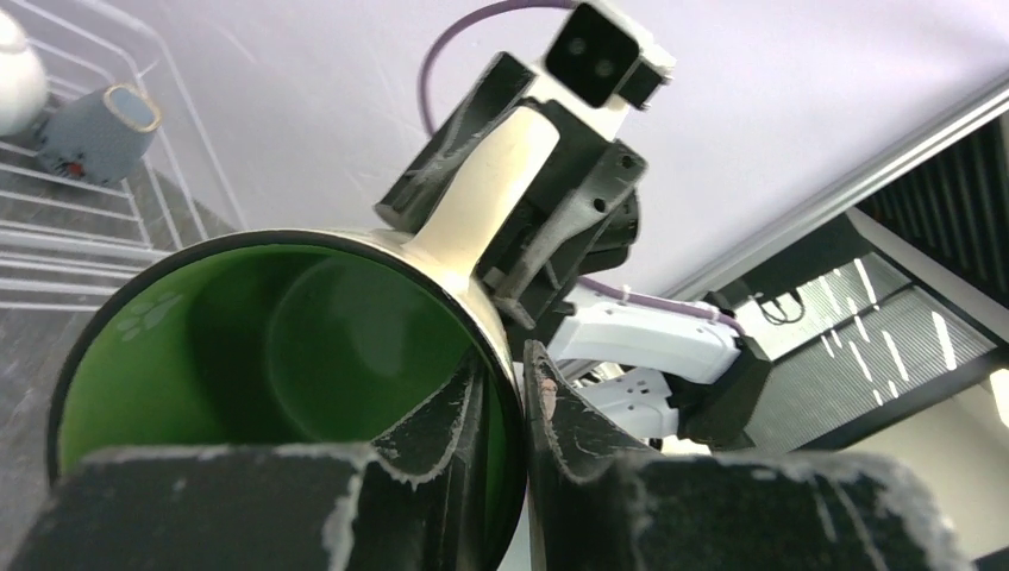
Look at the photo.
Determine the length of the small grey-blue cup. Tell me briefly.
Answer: Approximately 104 mm.
